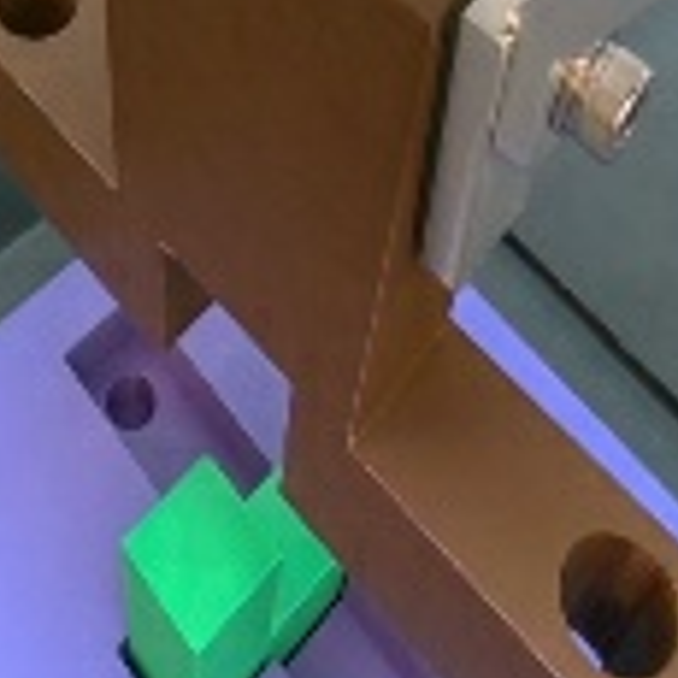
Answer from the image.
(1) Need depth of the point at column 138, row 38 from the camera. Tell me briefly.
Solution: Roughly 14.5 cm.
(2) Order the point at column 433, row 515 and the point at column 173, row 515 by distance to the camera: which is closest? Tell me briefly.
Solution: The nearer one is the point at column 433, row 515.
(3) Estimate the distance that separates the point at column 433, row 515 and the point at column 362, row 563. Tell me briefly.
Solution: The distance is about 2.4 cm.
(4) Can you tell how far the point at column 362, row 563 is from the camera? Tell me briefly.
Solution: Close to 17.4 cm.
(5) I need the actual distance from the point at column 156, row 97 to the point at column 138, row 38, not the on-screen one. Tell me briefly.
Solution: Looks like 0.8 cm.
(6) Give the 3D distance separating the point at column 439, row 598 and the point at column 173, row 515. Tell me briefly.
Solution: I get 10.1 cm.
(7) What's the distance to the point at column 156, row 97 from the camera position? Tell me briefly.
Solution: Roughly 15.0 cm.
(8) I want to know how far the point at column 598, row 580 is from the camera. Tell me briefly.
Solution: It's roughly 16.9 cm from the lens.
